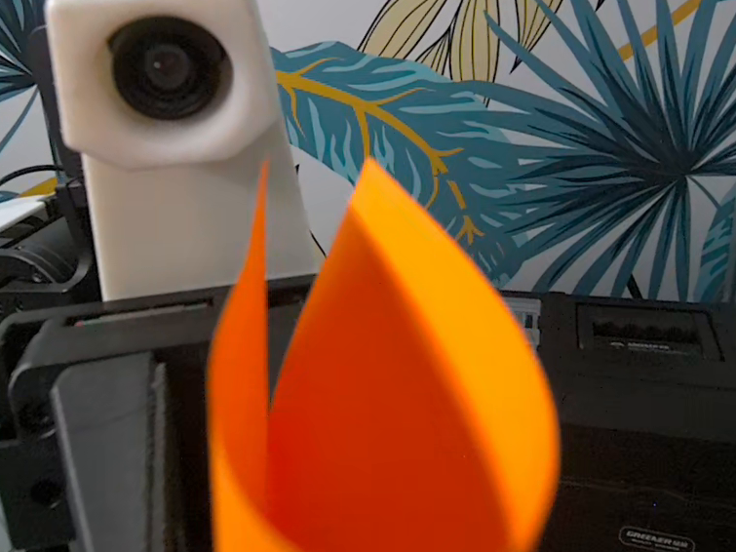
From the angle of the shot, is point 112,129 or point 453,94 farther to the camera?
point 453,94

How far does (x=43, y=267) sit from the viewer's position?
242 millimetres

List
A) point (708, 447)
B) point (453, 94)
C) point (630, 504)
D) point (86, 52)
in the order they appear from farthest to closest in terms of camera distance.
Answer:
point (453, 94)
point (630, 504)
point (708, 447)
point (86, 52)

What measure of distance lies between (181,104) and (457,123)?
0.624 meters

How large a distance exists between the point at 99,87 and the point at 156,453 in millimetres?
58

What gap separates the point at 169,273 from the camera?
15.1cm

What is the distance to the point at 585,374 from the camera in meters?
0.635

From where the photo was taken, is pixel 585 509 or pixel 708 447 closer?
pixel 708 447

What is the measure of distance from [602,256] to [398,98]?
12.70 inches

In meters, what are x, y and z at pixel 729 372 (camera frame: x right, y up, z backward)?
(0.316, -0.074, -0.617)

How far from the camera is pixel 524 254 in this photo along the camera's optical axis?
799mm

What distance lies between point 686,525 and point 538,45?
1.439 ft

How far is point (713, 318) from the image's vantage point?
2.235ft

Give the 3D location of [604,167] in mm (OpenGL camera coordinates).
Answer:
(268, 120, -761)

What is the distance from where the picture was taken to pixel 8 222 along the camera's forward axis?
0.927ft

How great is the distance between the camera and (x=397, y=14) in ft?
2.097

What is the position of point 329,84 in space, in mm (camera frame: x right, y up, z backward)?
(-41, 187, -661)

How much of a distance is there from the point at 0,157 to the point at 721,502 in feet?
2.399

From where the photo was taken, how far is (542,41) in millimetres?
678

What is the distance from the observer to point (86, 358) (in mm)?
128

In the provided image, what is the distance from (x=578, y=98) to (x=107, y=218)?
2.180ft

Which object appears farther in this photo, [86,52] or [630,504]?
[630,504]

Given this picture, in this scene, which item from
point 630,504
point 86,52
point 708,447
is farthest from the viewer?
point 630,504
